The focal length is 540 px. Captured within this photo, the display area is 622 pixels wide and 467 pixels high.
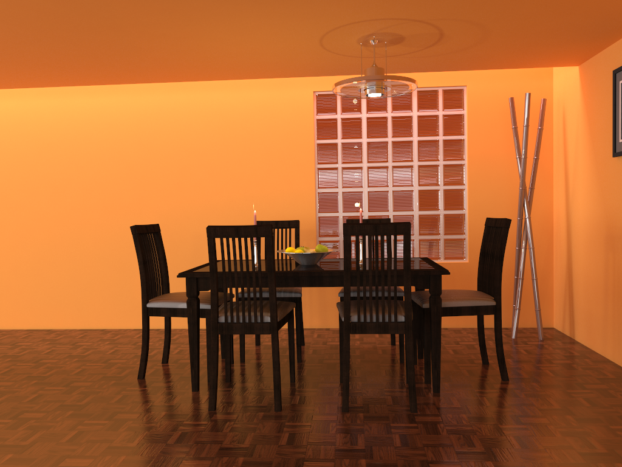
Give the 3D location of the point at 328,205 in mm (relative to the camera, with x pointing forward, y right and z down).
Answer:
(3913, 126, -205)

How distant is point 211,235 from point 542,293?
2.60m

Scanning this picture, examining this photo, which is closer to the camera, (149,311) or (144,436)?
(144,436)

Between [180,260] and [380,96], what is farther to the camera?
[180,260]

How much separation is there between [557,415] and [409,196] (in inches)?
77.4

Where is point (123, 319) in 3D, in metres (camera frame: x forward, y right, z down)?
(4.05, -1.41, 0.65)

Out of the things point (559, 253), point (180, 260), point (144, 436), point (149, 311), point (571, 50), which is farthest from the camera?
point (180, 260)

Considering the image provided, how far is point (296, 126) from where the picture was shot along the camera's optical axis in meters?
3.89

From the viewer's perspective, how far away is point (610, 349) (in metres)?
2.97

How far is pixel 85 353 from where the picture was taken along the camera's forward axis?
3.35m

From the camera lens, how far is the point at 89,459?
1.89 m

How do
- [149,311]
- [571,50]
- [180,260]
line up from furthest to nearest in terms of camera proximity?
1. [180,260]
2. [571,50]
3. [149,311]

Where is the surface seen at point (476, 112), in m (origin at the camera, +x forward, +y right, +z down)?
(3.79, 1.16, -0.85)

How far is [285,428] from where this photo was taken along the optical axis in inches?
83.6

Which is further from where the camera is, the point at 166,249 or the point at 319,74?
the point at 166,249

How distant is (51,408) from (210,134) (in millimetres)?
2195

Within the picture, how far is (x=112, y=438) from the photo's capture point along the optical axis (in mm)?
2057

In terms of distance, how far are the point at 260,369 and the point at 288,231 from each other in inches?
49.2

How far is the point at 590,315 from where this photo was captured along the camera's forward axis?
322cm

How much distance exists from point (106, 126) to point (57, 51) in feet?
3.94

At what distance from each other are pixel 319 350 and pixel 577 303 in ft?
5.44

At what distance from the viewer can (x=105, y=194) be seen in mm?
4021

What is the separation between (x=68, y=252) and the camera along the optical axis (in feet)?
13.3
